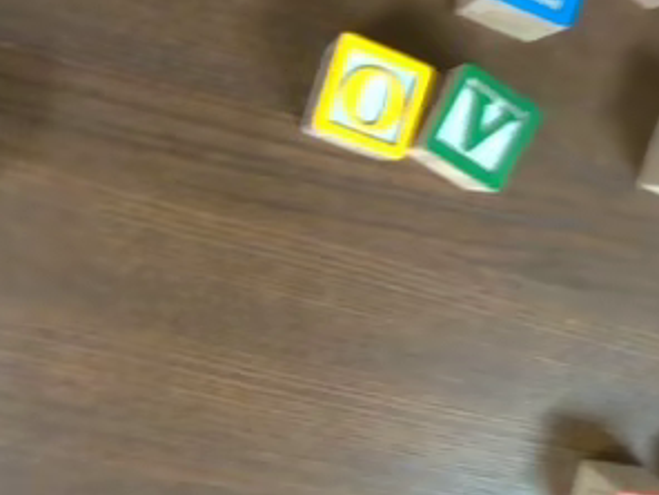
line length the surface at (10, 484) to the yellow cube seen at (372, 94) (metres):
0.179
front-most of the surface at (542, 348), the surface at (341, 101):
surface at (341, 101)
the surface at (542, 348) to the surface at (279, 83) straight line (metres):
0.138
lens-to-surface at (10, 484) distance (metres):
0.251
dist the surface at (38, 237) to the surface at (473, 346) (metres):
0.156
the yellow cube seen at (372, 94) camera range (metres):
0.222
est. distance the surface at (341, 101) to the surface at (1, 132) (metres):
0.109
